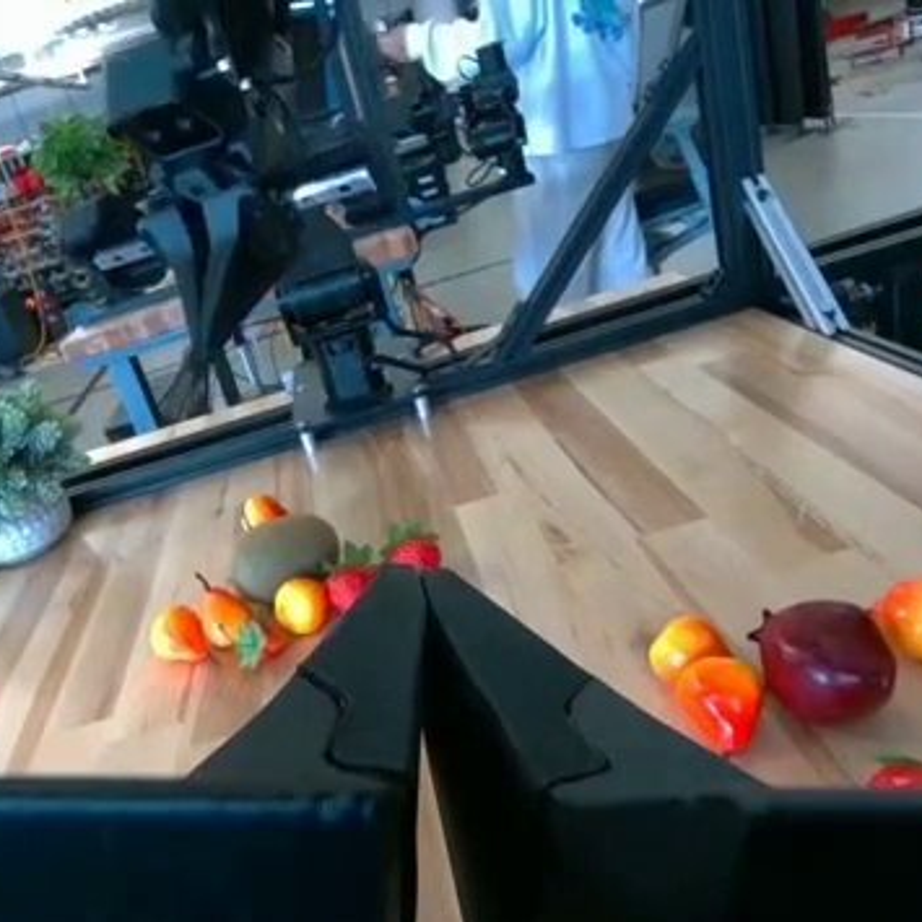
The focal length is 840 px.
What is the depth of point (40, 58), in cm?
444.1
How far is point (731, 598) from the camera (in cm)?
41.5
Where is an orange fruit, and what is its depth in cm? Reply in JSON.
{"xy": [689, 640], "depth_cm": 35.9}
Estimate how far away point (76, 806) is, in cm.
3.5
